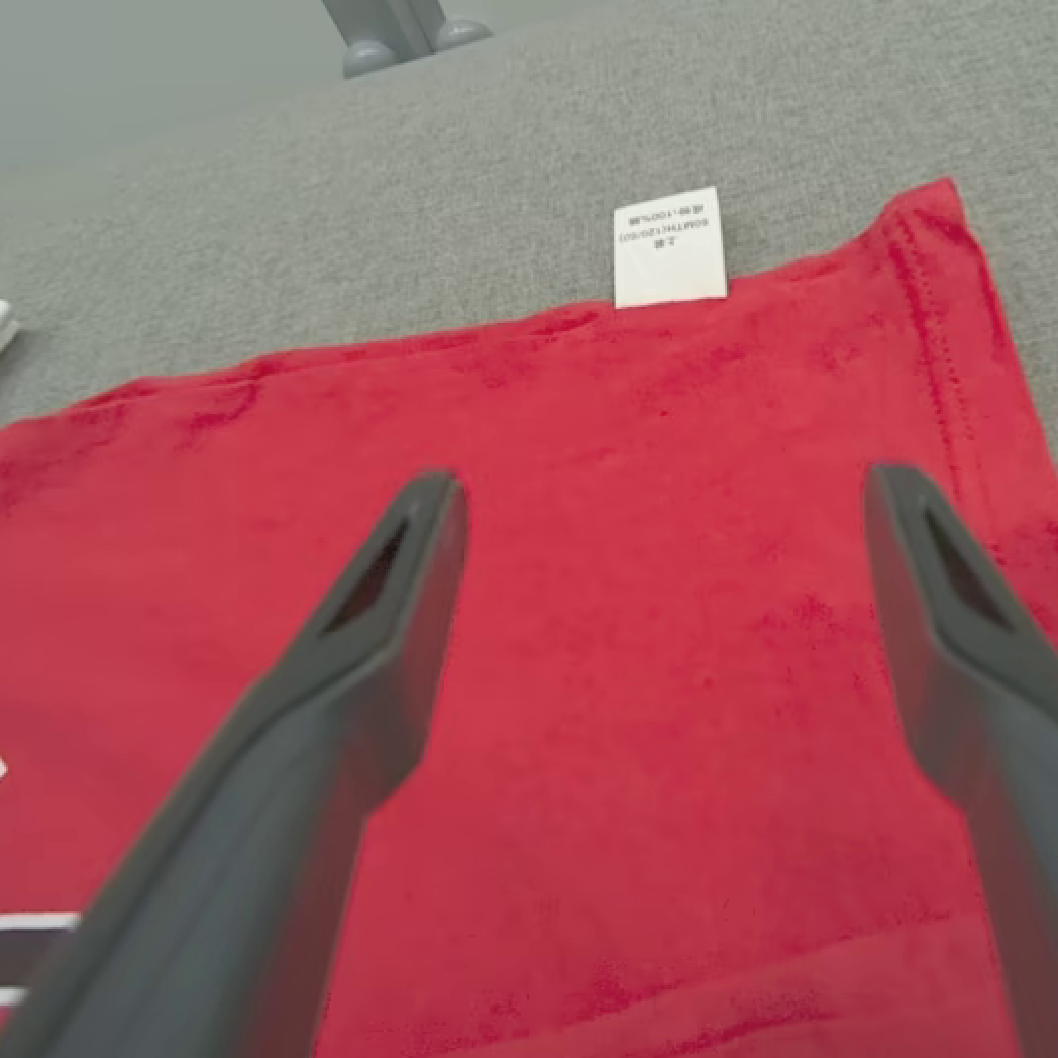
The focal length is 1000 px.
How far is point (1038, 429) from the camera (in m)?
0.19
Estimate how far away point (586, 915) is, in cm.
15.9
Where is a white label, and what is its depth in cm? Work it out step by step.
Pixel: (667, 247)
Endpoints: (613, 253), (721, 241)
Apparent size = sqrt((721 - 613)^2 + (253 - 241)^2) = 109 px
Physical size: about 2.6 cm
Distance = focal length * physical size / apparent size = 1000 * 2.6 / 109 = 23.9 cm
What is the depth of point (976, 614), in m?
0.09
